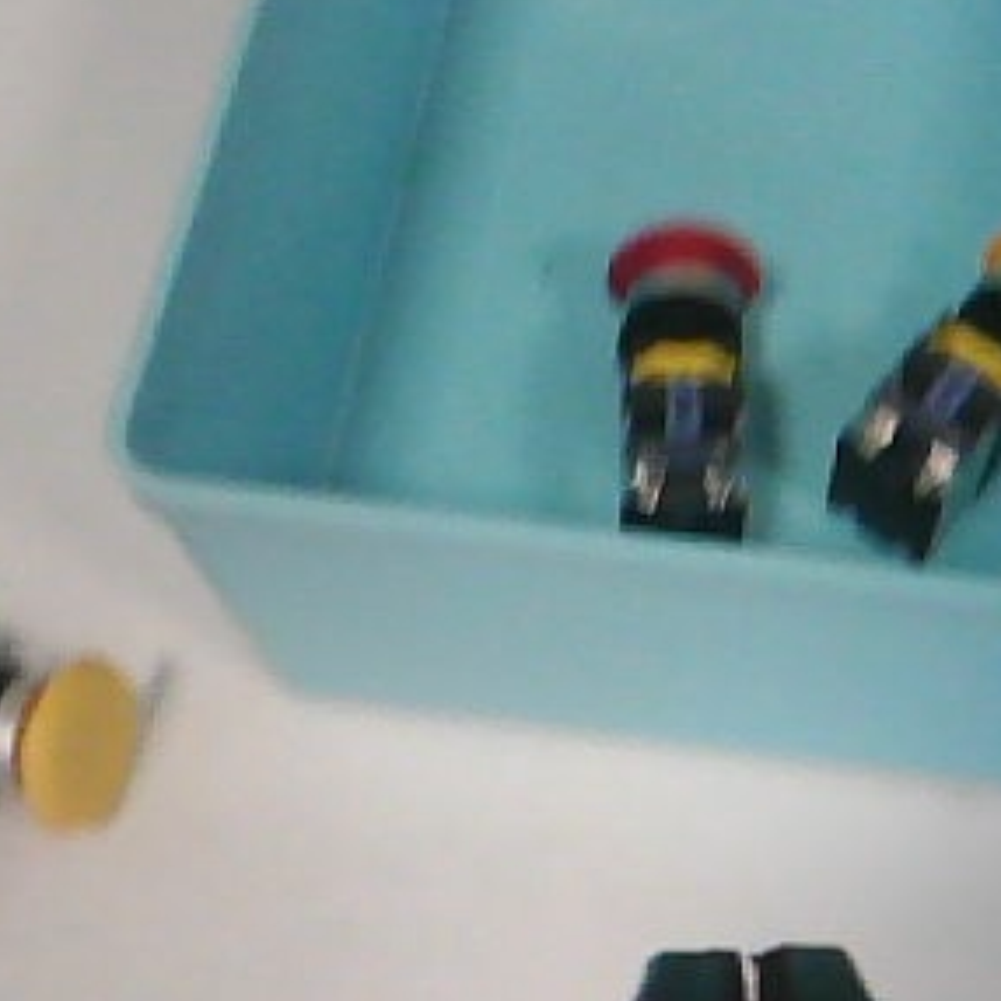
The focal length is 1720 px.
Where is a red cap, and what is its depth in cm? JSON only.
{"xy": [670, 243], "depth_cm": 42.1}
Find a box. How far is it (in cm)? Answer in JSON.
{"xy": [873, 61], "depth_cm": 50.5}
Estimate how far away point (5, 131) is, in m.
0.481
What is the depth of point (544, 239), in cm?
47.2
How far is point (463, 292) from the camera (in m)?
0.463
